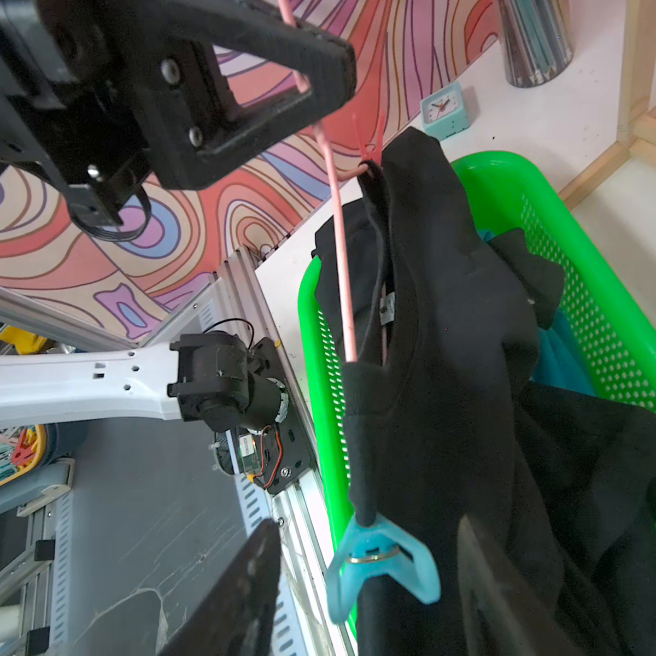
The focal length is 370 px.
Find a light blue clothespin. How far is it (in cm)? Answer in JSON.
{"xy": [372, 548], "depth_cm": 12.2}
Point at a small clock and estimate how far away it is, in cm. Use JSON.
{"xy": [445, 119], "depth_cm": 51.0}
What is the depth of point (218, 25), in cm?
12.3
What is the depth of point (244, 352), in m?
0.409
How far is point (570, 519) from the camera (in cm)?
21.0
